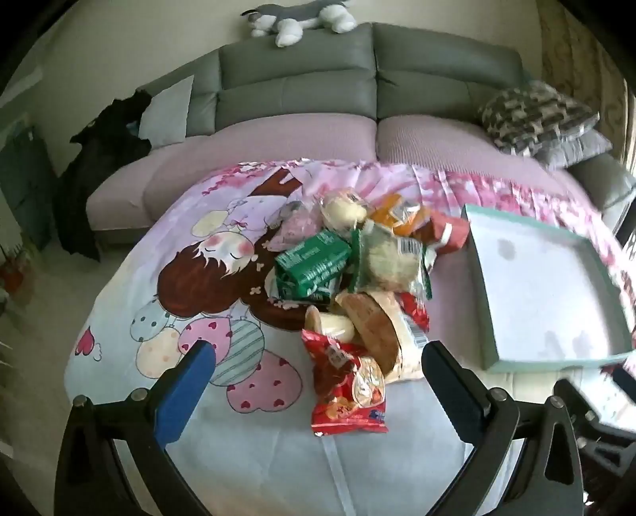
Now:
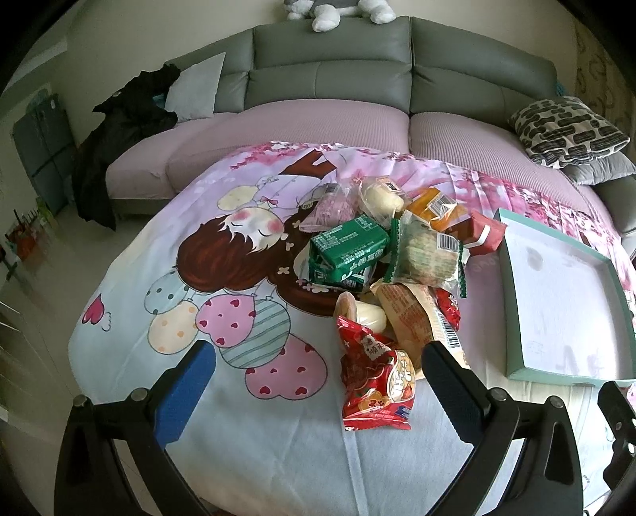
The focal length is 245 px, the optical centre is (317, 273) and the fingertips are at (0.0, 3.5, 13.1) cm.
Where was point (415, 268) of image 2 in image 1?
[377, 276]
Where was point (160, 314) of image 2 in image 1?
[145, 341]
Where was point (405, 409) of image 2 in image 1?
[378, 413]
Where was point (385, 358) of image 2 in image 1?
[348, 365]
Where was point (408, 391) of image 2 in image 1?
[376, 395]
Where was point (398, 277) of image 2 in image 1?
[363, 286]
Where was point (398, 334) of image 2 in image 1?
[366, 341]
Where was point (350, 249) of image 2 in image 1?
[312, 265]
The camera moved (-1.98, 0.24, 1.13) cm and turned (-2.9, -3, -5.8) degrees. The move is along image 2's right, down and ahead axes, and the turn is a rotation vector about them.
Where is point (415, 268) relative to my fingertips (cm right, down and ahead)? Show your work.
In image 1: (377, 276)
Lens distortion: too large to triangulate
Estimated depth ~ 19.4 cm
Right of the camera ~ 8.3 cm
Down from the camera ~ -0.4 cm
Offset = (right, down, depth) - fingertips = (8.3, -0.4, 19.4) - (0.0, 3.5, 13.1) = (8.3, -3.9, 6.3) cm
Between the fingers? no
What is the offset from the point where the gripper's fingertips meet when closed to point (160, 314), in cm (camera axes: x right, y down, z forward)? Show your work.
In image 1: (145, 341)
Lens distortion: too large to triangulate
Estimated depth ~ 22.4 cm
Right of the camera ~ -17.0 cm
Down from the camera ~ 4.4 cm
Offset = (right, down, depth) - fingertips = (-17.0, 4.4, 22.4) - (0.0, 3.5, 13.1) = (-17.0, 0.9, 9.3) cm
Between the fingers? no
